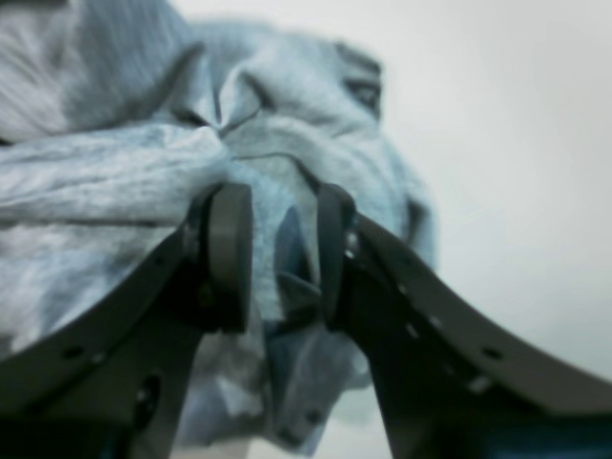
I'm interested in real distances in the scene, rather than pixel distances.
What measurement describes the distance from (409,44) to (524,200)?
106 millimetres

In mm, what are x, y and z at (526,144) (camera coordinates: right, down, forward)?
(122, -47, 195)

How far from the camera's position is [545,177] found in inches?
7.79

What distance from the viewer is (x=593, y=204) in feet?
0.671

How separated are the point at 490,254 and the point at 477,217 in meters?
0.023

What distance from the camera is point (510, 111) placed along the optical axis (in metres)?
0.192

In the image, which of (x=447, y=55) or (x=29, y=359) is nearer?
(x=29, y=359)

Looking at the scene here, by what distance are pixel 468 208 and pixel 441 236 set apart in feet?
0.072

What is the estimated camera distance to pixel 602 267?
20.9cm

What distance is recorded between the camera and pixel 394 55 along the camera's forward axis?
7.10 inches

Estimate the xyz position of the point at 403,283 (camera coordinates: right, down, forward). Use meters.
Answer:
(0.020, 0.011, 0.072)

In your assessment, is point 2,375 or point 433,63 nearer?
point 2,375

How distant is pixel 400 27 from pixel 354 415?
8.21 inches

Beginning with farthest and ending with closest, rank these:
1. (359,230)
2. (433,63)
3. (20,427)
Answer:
(433,63) > (359,230) > (20,427)

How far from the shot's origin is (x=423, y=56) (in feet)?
0.600

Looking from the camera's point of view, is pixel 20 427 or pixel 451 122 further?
pixel 451 122

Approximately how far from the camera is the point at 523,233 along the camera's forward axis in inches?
7.83

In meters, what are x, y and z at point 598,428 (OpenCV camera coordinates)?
(0.033, 0.022, 0.039)

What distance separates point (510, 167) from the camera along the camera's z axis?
19.4cm

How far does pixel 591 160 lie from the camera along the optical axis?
7.94 inches

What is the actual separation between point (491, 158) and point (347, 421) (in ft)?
0.542

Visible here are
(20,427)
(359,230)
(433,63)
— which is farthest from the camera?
(433,63)

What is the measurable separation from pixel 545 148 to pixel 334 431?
197 mm
